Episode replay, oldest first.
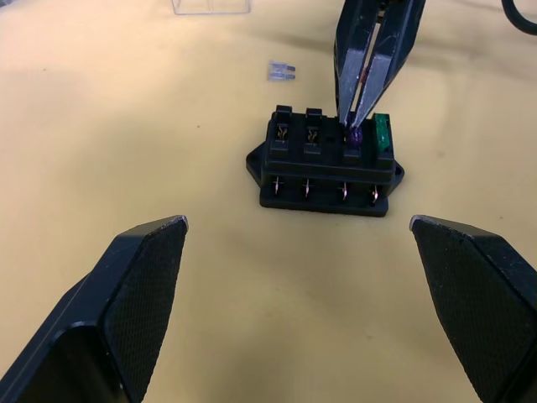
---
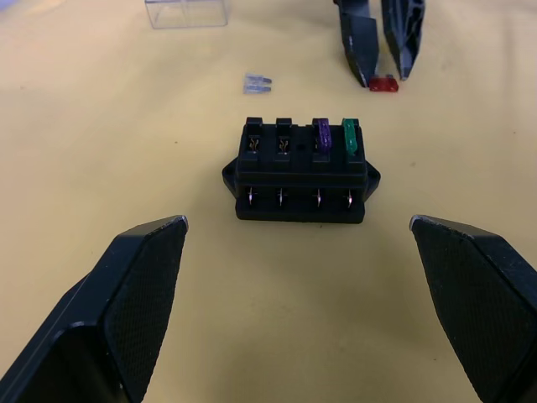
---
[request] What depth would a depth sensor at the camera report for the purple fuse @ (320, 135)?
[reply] approx. 0.158 m
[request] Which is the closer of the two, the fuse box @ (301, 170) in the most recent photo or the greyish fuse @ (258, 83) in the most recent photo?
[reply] the fuse box
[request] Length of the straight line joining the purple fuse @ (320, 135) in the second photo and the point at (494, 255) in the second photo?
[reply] approx. 0.101 m
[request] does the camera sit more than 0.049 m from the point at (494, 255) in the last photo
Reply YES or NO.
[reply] YES
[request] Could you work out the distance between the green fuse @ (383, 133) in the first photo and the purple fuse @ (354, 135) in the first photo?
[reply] approx. 0.013 m
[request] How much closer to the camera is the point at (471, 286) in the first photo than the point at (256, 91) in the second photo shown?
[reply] 0.157 m
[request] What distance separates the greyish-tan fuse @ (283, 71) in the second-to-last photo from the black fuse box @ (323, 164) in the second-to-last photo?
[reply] approx. 0.115 m
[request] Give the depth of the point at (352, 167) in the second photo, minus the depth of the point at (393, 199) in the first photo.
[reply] -0.024 m
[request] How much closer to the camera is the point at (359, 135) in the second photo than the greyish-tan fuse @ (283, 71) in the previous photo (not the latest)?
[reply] 0.072 m
